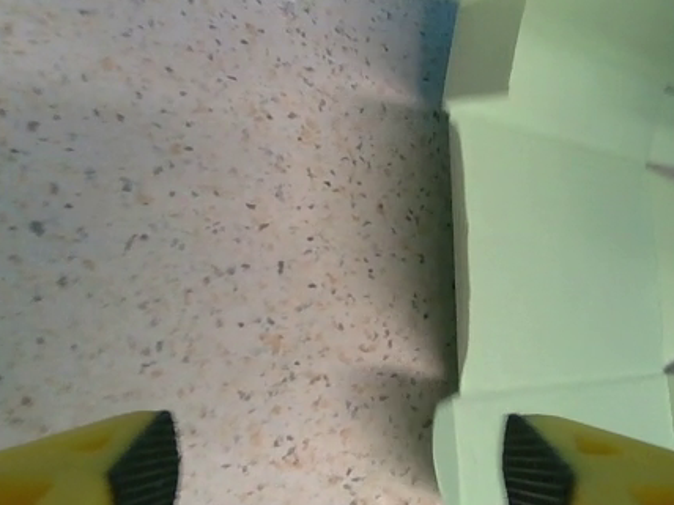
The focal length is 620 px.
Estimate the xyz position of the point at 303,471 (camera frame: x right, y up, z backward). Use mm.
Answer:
(-10, -67, -192)

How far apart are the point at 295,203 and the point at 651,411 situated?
0.638 feet

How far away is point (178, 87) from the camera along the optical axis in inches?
7.53

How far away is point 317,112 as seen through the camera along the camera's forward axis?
217 mm

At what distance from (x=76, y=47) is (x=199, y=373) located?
4.03 inches

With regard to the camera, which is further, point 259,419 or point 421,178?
point 421,178

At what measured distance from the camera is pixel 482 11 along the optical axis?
8.31 inches

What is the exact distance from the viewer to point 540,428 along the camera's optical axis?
0.083 m

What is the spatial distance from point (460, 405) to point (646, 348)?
0.120m

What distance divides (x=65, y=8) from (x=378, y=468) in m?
0.174

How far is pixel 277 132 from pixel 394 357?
8.8cm

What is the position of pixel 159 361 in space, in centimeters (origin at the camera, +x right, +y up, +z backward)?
(-5.0, -3.1, -17.5)

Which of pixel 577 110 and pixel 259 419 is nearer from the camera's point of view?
pixel 259 419

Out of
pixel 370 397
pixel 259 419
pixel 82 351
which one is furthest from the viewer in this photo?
pixel 370 397

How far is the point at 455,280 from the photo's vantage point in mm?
237

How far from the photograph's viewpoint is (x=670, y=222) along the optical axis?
0.318m

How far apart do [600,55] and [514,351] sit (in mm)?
138

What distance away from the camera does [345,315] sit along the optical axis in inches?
8.25

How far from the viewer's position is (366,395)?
20.8 centimetres

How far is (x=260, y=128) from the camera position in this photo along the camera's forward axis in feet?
0.671

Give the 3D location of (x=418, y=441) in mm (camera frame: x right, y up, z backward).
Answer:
(28, -65, -216)

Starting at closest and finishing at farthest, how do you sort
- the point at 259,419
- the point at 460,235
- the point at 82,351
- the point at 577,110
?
the point at 82,351 < the point at 259,419 < the point at 460,235 < the point at 577,110

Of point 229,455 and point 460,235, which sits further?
point 460,235
